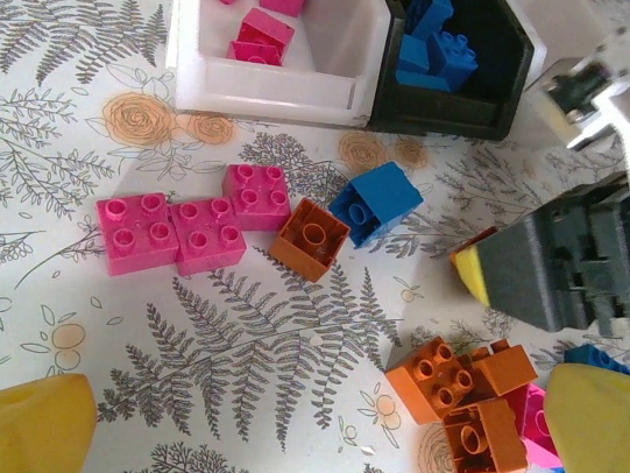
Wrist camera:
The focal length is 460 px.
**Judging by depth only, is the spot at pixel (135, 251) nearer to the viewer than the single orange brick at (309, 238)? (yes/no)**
yes

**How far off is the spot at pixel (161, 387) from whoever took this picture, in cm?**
20.0 cm

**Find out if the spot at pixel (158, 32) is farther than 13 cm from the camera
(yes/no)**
yes

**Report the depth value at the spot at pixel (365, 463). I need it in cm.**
21.8 cm

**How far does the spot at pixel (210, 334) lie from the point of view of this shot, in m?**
0.219 m

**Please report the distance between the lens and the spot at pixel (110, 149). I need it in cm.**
24.4 cm

